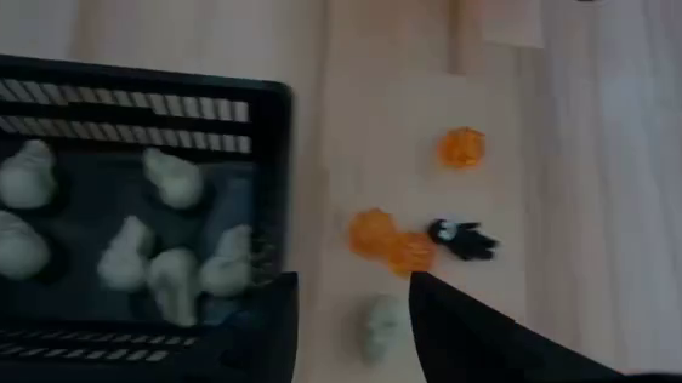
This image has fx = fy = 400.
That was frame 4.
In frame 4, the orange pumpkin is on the right.
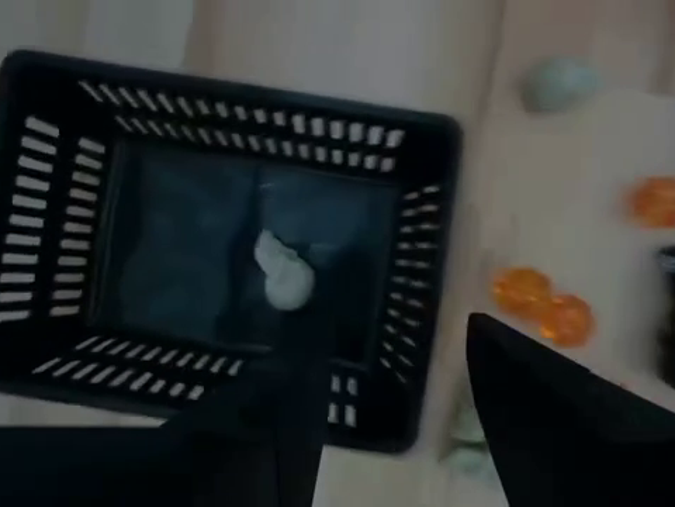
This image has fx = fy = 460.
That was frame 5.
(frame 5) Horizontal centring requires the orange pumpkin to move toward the left.
